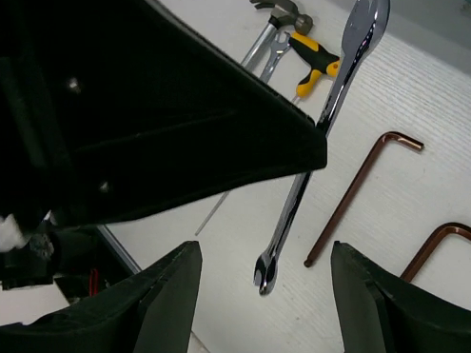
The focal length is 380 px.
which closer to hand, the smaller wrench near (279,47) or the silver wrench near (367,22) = silver wrench
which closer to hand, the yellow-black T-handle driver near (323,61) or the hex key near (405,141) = hex key
